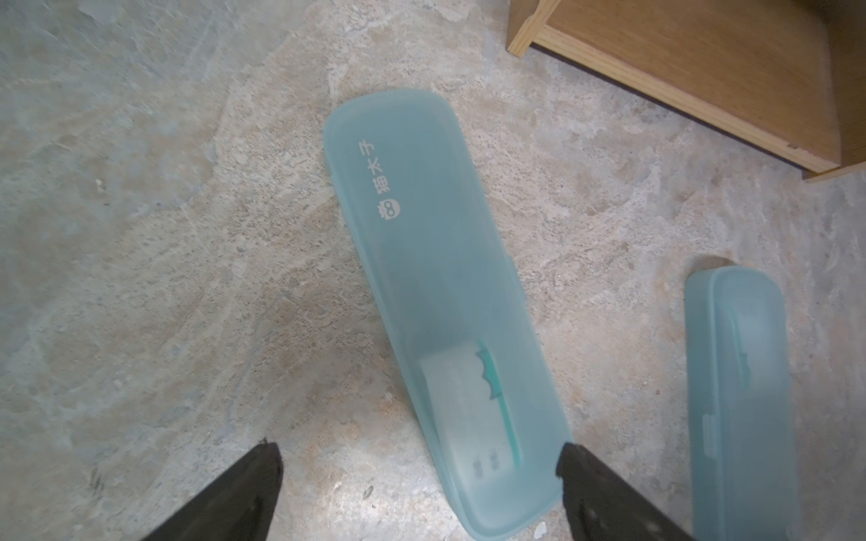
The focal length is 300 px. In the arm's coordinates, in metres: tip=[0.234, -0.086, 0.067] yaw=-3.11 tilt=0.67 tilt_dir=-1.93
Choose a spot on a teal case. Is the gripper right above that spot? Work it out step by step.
Teal case: pixel (437, 263)
Going straight down, the gripper lands at: (387, 406)
Gap right in the picture ≈ 0.025 m
Gap up in the picture ≈ 0.068 m
Picture right, in the arm's axes = (cos(yaw), sin(yaw)) = (cos(-3.11), sin(-3.11)) = (-1.000, -0.032)
Picture up, in the arm's axes = (-sin(yaw), cos(yaw)) = (0.032, -1.000)
Move = gap right × picture right + gap up × picture up = 0.025 × (-1.000, -0.032) + 0.068 × (0.032, -1.000) = (-0.023, -0.069) m
New position = tip + move = (0.234, -0.086) + (-0.023, -0.069) = (0.211, -0.155) m
Distance to move = √((-0.023)² + (-0.069)²) = 0.073 m
Lined up (within 0.02 m)? 0.073 ≥ 0.02, so no
